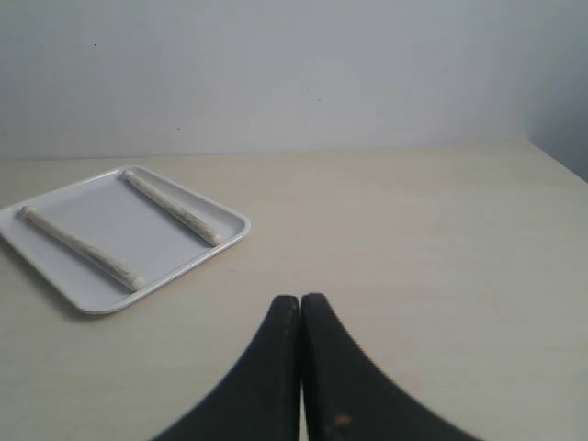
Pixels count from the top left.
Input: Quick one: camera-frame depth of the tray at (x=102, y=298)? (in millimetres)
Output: around 410 mm
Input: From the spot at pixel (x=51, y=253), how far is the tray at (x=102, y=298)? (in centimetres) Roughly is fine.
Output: around 10 cm
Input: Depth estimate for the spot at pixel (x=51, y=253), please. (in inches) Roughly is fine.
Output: around 19 in
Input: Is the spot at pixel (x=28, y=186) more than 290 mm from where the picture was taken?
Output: yes
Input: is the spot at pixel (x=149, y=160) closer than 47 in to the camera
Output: yes
